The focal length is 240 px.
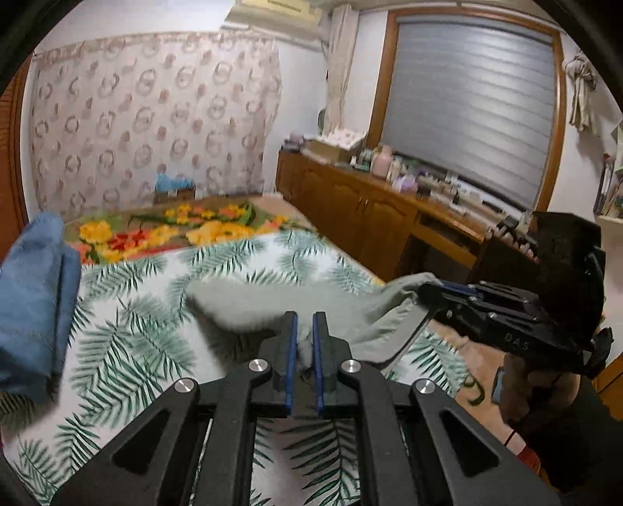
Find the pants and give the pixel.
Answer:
(249,307)

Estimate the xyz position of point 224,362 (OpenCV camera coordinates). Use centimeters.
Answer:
(-10.1, 12.7, 27.4)

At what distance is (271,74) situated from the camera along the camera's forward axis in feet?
5.850

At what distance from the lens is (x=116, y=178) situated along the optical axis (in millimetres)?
1512

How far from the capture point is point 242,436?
49 mm

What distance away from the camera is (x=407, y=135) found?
5.574ft

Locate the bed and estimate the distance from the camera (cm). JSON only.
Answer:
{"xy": [129, 311], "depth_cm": 29.8}

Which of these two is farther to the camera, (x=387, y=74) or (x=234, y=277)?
(x=387, y=74)

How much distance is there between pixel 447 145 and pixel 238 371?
2.004m

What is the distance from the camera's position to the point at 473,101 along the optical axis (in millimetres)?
1142

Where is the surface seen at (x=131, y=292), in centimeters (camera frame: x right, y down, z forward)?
(-29.6, 5.3, 33.2)

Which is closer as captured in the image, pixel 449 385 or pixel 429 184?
pixel 449 385

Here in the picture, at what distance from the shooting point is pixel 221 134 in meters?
1.892

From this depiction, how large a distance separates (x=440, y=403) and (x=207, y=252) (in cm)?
47.7

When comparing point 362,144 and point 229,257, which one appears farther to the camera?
point 362,144

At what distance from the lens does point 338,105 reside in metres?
2.003

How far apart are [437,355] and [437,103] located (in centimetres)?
193.8

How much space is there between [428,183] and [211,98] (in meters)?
1.966

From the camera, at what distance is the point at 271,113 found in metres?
2.017
